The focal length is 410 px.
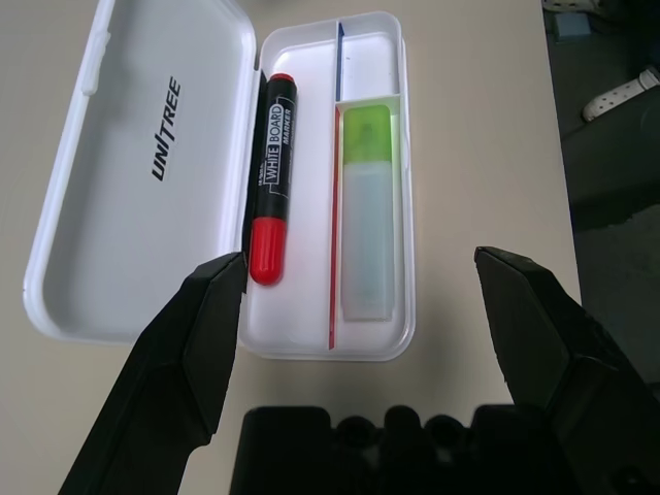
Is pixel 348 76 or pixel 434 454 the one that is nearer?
pixel 434 454

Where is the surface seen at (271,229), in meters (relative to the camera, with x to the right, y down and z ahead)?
(-0.028, -0.009, 0.205)

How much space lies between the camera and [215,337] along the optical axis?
0.095 meters

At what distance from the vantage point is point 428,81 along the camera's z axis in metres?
0.230

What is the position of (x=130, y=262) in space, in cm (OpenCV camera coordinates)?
(-7.9, 0.6, 16.2)

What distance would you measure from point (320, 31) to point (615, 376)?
24.3 cm

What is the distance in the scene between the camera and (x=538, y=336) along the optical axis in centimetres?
8.7

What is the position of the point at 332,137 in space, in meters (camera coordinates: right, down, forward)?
(0.002, -0.060, 0.226)

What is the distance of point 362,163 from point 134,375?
16.0 cm

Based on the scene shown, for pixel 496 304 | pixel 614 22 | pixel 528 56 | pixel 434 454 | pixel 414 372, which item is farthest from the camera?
pixel 614 22

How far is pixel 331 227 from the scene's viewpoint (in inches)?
8.23

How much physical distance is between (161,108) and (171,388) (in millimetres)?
149

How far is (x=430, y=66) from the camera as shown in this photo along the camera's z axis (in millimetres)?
233

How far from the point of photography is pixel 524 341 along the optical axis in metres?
0.094

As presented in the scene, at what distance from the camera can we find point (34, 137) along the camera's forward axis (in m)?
0.276

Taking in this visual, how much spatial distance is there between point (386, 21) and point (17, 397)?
294mm

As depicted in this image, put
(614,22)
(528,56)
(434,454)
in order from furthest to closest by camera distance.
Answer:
1. (614,22)
2. (528,56)
3. (434,454)

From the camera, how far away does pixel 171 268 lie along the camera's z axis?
0.588 ft

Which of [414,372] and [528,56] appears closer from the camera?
[414,372]

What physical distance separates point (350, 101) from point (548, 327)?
0.568 ft

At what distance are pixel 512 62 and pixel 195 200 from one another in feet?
0.605

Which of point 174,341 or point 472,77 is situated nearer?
point 174,341

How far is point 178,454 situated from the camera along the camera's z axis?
0.082 m
